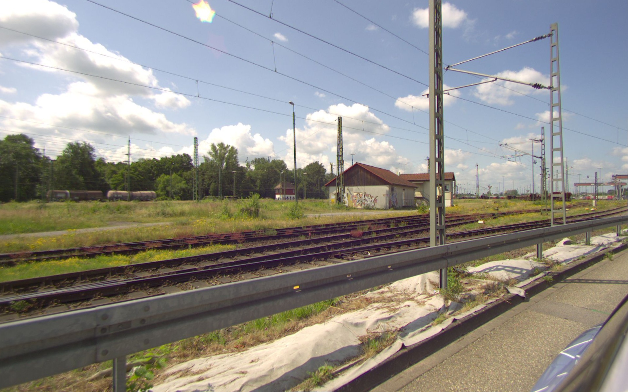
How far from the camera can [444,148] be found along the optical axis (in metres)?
6.01

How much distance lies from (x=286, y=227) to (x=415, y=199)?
43.4 meters

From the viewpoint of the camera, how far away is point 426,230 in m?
16.8

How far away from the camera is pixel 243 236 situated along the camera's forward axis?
14068mm

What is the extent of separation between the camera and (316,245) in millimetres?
12208

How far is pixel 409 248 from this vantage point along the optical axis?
37.9 feet

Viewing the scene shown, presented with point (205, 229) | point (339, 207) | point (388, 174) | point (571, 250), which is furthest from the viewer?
point (388, 174)

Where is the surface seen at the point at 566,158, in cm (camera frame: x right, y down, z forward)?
(856, -107, 1083)

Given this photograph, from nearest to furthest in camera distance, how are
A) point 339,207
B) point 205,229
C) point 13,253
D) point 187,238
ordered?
point 13,253 < point 187,238 < point 205,229 < point 339,207

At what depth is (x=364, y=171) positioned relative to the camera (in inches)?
1810

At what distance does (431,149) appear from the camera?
19.0 ft

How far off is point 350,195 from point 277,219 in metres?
29.0

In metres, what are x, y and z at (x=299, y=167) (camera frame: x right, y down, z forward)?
(-1.54, -3.47, 47.62)

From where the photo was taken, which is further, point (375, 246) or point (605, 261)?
point (375, 246)

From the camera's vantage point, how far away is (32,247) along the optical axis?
10.9 metres

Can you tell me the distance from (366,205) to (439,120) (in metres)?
39.9

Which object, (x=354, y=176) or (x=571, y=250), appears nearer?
(x=571, y=250)

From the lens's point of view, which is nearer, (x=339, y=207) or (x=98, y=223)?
(x=98, y=223)

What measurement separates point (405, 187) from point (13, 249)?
47484 millimetres

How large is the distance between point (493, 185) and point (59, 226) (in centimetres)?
7790

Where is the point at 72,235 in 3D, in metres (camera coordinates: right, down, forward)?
(-10.70, 1.87, 14.61)

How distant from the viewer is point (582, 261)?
682 cm

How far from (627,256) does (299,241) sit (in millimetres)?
9223
